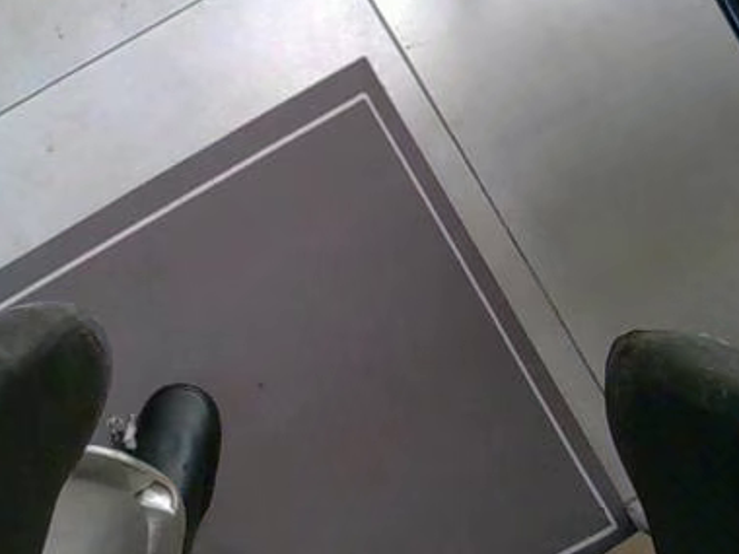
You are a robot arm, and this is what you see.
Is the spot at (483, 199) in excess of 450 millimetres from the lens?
yes

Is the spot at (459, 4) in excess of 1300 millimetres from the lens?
no

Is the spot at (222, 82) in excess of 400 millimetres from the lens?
yes

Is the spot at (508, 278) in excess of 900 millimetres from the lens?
no

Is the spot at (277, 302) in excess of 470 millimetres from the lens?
yes

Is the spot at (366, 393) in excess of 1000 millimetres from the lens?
no

